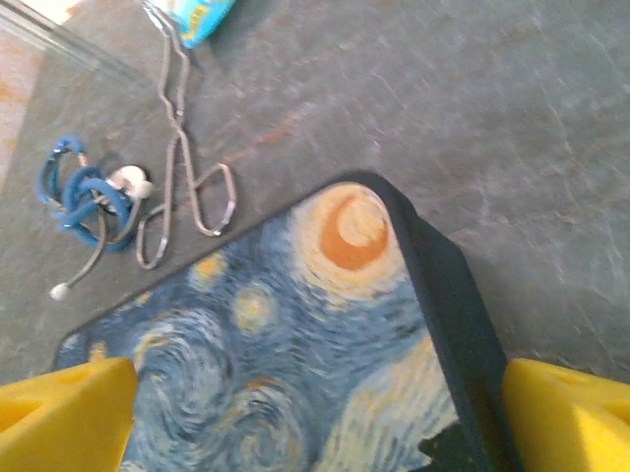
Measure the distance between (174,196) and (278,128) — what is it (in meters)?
0.099

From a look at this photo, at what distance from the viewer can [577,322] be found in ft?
0.422

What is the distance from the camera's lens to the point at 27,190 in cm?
46.8

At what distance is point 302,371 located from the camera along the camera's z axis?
0.097 meters

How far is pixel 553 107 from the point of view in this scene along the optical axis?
0.149 m

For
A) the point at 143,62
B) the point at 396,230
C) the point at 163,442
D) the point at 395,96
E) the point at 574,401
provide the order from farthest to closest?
the point at 143,62
the point at 395,96
the point at 163,442
the point at 396,230
the point at 574,401

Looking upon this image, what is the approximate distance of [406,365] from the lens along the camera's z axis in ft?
0.271

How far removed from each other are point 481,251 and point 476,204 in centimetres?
2.0

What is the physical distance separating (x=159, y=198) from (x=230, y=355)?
0.212 metres

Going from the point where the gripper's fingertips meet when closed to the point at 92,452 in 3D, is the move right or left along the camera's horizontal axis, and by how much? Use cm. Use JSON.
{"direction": "left", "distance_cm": 4.6}

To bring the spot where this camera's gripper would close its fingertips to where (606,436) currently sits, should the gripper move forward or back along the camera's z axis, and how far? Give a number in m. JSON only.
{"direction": "back", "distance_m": 0.032}

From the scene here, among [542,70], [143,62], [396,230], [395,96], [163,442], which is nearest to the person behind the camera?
[396,230]

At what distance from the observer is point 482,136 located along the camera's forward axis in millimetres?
162

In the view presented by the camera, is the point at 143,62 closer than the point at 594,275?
No

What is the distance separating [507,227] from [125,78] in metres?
0.386

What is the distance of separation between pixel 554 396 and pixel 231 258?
9.0cm

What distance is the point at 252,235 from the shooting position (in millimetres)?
119

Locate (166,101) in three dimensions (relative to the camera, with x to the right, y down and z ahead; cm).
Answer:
(-12.5, -10.8, 31.5)

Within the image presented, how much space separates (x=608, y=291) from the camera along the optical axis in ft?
0.413

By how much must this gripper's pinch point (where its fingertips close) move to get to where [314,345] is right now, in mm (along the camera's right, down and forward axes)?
(-2, -7, 3)

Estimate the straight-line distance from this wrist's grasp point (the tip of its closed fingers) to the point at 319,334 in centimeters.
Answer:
1.0

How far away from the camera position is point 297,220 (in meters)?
0.109

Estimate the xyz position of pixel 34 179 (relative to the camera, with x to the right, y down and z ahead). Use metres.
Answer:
(-0.343, -0.065, 0.461)

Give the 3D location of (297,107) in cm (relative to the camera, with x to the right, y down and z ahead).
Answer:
(-1.3, -7.5, 23.1)

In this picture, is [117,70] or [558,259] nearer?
[558,259]

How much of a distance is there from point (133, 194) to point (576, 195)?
0.285m

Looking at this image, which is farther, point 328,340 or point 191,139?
point 191,139
